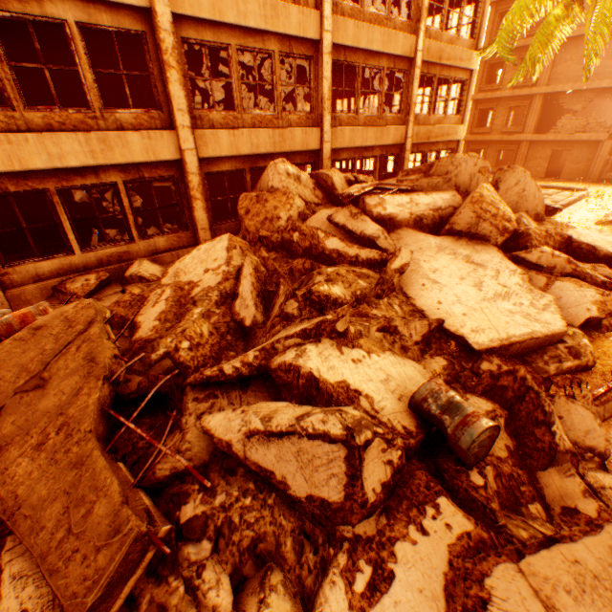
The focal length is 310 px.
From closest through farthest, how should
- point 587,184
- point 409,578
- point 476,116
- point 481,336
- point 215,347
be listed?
point 409,578 → point 215,347 → point 481,336 → point 587,184 → point 476,116

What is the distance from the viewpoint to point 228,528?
9.76 feet

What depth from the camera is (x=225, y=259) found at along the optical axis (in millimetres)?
6410

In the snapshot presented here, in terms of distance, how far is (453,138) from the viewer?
15953 millimetres

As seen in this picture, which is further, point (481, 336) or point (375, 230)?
point (375, 230)

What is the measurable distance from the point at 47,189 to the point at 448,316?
9.02 m

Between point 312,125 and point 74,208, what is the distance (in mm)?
10708

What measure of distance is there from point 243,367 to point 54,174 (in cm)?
675

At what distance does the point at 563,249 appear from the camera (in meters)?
8.10

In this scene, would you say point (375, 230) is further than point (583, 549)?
Yes

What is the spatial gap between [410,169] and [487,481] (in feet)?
38.2

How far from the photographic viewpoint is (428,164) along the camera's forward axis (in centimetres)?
1155

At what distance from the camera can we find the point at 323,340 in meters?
4.11

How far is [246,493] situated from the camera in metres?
3.12

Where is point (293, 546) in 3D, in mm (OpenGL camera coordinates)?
(-127, -2358, -3000)

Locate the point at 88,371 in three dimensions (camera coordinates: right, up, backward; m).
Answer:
(-2.50, -0.75, -3.51)

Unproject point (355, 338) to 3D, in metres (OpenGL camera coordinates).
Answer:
(0.74, -0.48, -4.57)

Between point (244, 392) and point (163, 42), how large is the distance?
8183mm

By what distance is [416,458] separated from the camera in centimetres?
368

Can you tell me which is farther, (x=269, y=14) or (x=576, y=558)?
(x=269, y=14)

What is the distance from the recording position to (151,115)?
7.54 metres

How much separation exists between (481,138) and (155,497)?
110ft

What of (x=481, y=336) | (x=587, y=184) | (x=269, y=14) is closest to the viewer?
(x=481, y=336)
